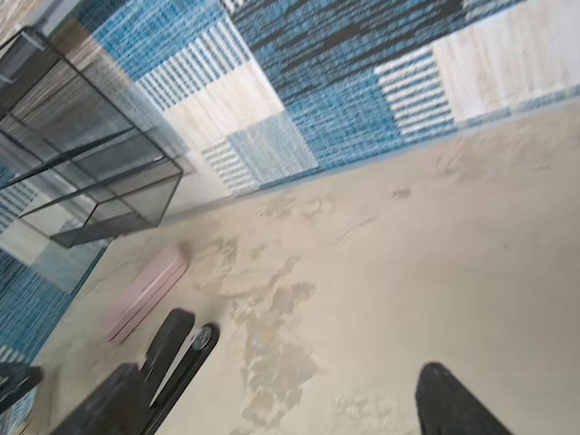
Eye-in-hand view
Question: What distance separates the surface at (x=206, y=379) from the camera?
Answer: The surface at (x=206, y=379) is at a depth of 41.7 cm.

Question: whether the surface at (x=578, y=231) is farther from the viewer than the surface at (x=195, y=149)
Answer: no

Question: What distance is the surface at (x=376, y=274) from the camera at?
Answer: In this image, the depth of the surface at (x=376, y=274) is roughly 37.7 cm.

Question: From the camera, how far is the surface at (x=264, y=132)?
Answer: Measured from the camera, the surface at (x=264, y=132) is 55.8 cm away.

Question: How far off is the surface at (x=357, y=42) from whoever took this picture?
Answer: The surface at (x=357, y=42) has a depth from the camera of 41.6 cm.

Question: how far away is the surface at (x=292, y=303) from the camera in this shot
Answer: The surface at (x=292, y=303) appears at a camera distance of 41.6 cm.

